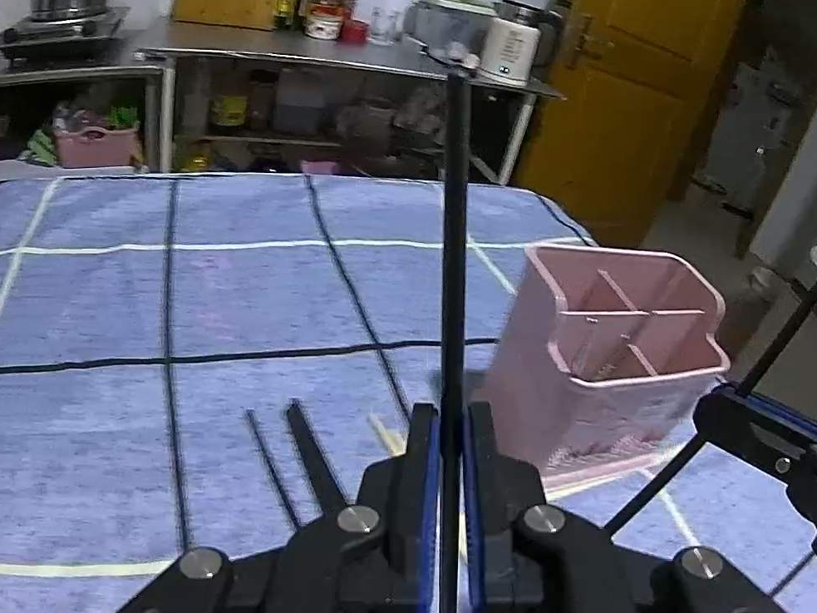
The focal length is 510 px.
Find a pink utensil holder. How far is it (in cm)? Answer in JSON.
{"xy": [609, 353], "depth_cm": 33.0}
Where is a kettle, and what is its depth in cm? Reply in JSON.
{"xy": [512, 46], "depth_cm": 129.5}
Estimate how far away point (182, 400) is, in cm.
30.9
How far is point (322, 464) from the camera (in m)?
0.306
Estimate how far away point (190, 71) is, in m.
1.233
